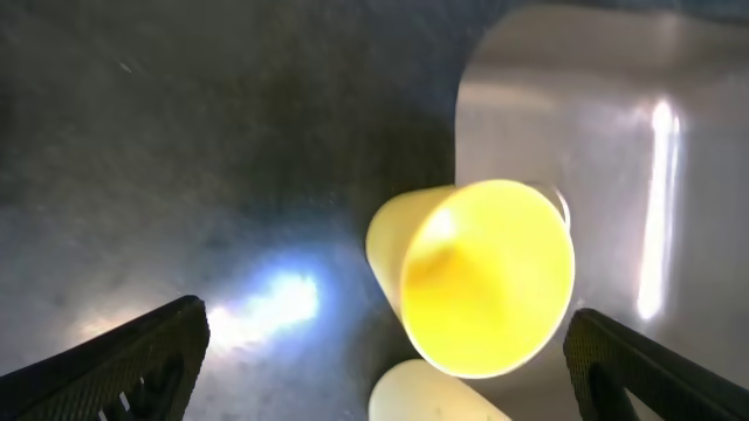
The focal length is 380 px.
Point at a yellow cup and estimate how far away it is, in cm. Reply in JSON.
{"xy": [472, 322], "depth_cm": 18.0}
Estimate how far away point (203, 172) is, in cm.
18.6
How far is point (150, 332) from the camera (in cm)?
7.7
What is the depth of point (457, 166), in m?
0.230
